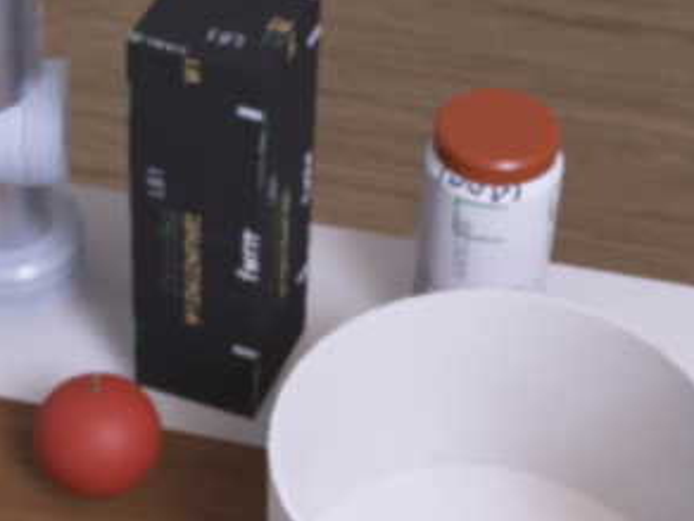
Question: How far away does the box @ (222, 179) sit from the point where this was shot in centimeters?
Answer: It's roughly 104.4 cm from the lens.

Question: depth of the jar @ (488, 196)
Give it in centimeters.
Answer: I'd say 108.2 cm.

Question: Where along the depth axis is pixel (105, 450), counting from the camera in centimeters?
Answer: I'd say 105.9 cm.

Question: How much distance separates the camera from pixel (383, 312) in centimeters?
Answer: Estimated at 103.7 cm.

